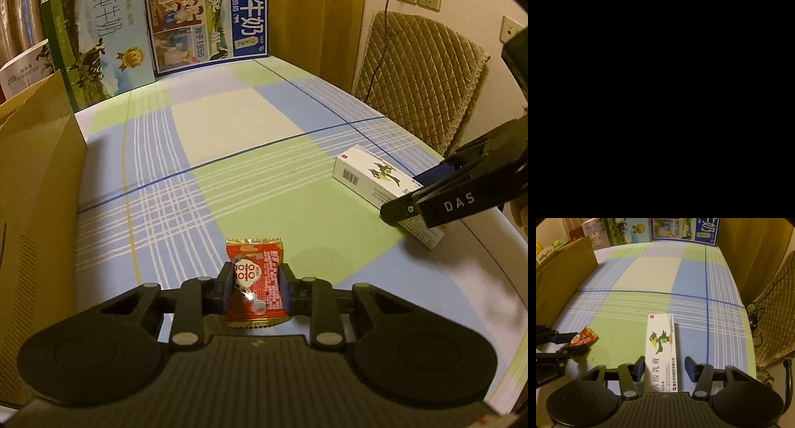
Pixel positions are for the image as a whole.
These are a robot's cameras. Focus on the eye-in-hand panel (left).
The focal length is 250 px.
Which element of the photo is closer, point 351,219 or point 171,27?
point 351,219

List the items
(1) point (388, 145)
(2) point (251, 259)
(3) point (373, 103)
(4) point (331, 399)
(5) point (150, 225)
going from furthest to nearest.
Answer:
(3) point (373, 103), (1) point (388, 145), (5) point (150, 225), (2) point (251, 259), (4) point (331, 399)

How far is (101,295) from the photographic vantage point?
0.156 metres

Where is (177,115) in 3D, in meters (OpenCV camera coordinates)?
(-0.120, -0.141, 0.338)

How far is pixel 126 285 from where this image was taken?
6.46 inches

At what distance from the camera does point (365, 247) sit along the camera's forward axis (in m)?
0.187

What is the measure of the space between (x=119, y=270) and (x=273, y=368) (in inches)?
6.69

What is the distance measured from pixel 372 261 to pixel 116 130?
37.7 centimetres

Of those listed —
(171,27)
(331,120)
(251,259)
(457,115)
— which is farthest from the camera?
(457,115)

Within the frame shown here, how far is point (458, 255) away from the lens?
17.1cm

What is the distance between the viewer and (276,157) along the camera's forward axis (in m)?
0.265

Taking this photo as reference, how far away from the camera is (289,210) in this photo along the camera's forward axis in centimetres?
21.4

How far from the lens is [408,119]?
64.6 centimetres

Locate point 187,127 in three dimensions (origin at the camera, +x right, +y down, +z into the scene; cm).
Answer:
(-9.5, -10.9, 31.0)

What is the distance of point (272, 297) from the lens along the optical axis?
0.468 feet

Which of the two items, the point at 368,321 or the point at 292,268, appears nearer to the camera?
the point at 368,321

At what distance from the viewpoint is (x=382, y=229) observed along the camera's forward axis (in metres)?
0.197

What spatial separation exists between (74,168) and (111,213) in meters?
0.089

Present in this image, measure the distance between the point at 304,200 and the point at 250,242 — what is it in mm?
73

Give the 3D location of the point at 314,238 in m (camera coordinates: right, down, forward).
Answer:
(0.045, 0.024, 0.194)

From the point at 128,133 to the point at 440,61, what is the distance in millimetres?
791

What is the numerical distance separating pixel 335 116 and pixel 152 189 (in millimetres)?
268

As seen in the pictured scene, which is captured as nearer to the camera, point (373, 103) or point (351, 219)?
point (351, 219)
